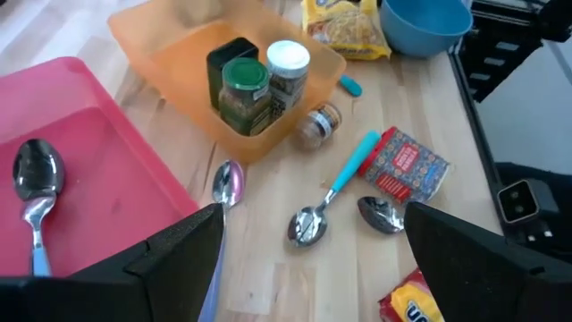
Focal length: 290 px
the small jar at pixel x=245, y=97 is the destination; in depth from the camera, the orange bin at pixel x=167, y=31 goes closer
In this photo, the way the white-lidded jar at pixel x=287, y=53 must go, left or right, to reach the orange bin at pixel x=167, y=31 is left.
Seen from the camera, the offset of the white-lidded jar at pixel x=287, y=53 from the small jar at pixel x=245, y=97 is 4 centimetres right, 5 centimetres up and 3 centimetres forward.
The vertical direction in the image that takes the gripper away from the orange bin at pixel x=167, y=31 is down.
